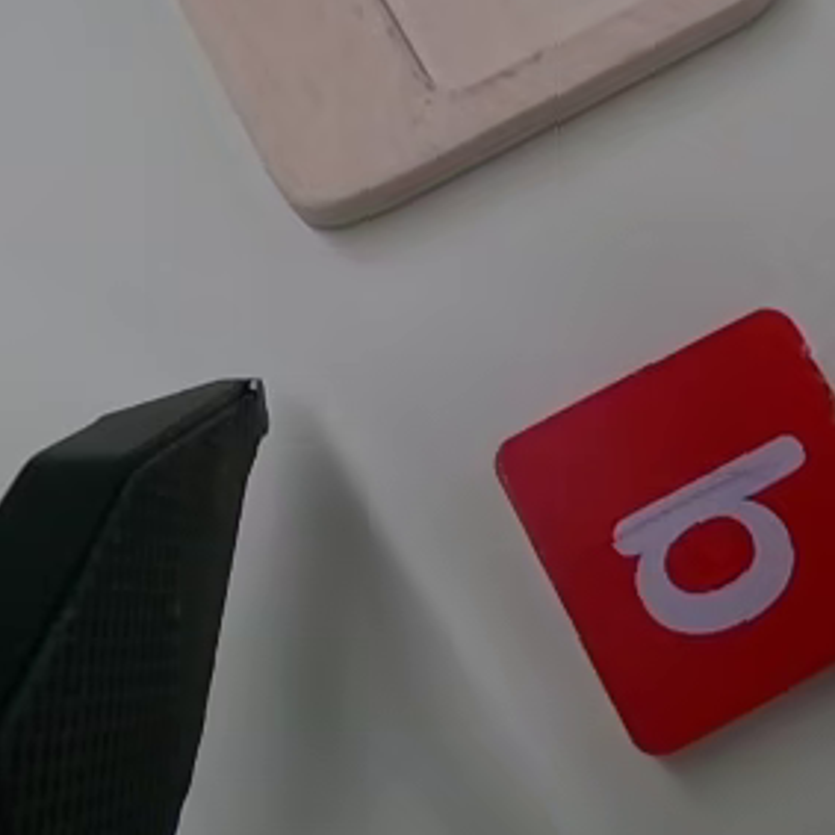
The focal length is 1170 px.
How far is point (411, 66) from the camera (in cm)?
13.1
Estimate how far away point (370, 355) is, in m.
0.126
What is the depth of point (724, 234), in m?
0.129
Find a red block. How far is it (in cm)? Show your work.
Location: (724, 541)
Endpoints: (630, 376), (799, 680)
Size in the image = √((799 − 630)² + (680 − 376)²) = 348 px
True size ≈ 3.0 cm
Depth = focal length × true size / size in the image = 1170 × 3.0 / 348 = 10.1 cm
